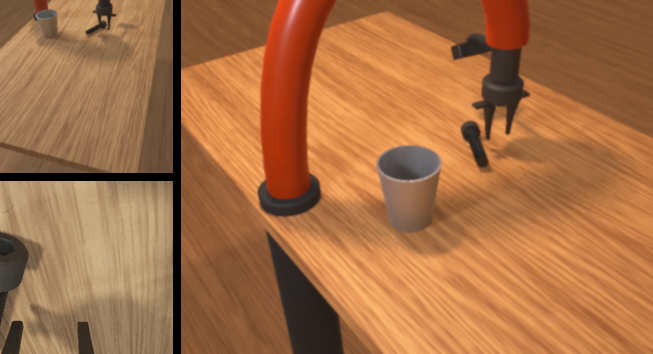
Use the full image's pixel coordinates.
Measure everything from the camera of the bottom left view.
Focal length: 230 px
1. need distance the surface at (144, 229) to the surface at (170, 303)
I need it in cm. Don't use digits.
six centimetres
2. depth from camera for the surface at (73, 203)
I need it in cm. Don't use digits.
twelve centimetres
3. How far is the surface at (73, 203) located from the surface at (57, 249)? I need it in cm. Don't use digits.
three centimetres
4. distance from camera to the surface at (57, 249)? I need it in cm. Don't use digits.
thirteen centimetres
5. What's the camera depth reading for the surface at (151, 243)? I need it in cm. Don't use digits.
thirteen centimetres
